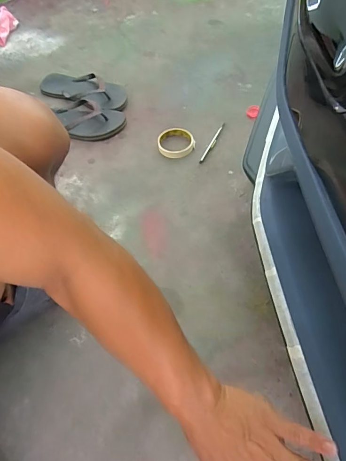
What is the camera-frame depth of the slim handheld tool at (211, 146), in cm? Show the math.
Opposite edges: (224, 123), (200, 164)
Physical size across the view ~ 11.5 cm
Size in the image = sqrt((224 - 200)**2 + (164 - 123)**2) = 48 px
Focal length ~ 360 px
Depth = focal length * physical size / size in the image = 360 * 11.5 / 48 = 86.2 cm
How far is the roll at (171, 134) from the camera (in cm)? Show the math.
Opposite edges: (157, 143), (195, 143)
Physical size across the view ~ 9.2 cm
Size in the image = 195 - 157 = 38 px
Depth = focal length * physical size / size in the image = 360 * 9.2 / 38 = 87.2 cm
